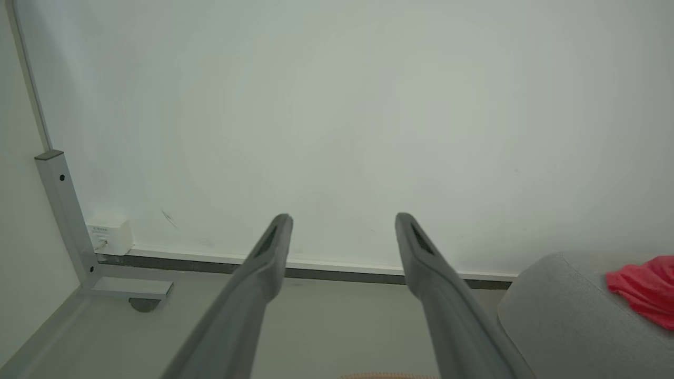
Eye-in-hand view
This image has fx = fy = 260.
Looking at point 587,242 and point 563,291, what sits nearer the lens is point 563,291.
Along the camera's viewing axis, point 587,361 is 42.6cm out.
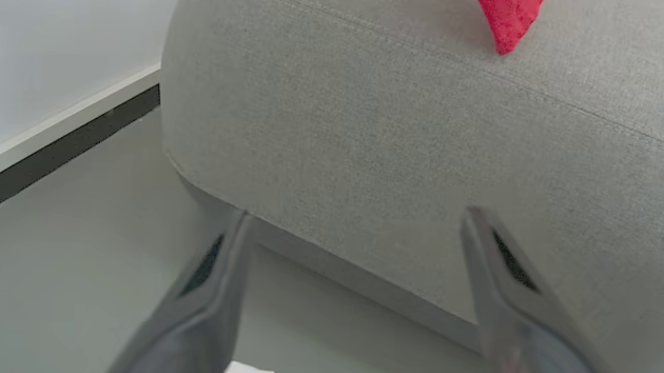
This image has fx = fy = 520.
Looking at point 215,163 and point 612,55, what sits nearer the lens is point 612,55.
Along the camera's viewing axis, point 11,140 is 61.5cm out.
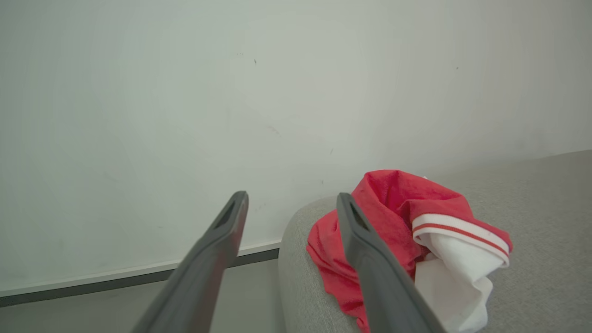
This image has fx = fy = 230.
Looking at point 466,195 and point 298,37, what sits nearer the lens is point 466,195.
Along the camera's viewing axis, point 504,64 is 61.7cm out.
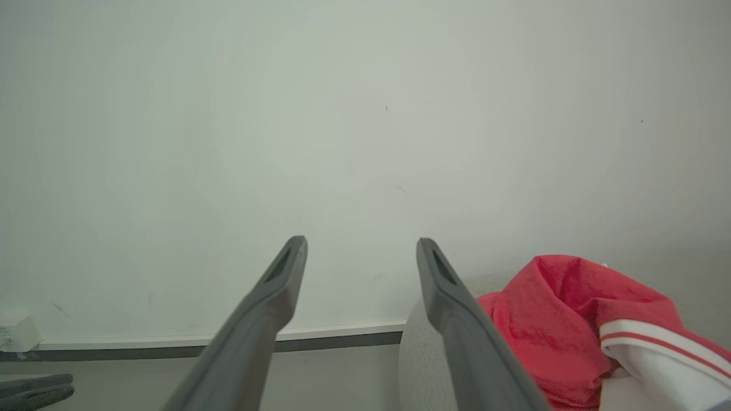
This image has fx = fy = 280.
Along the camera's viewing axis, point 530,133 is 57.4cm out.
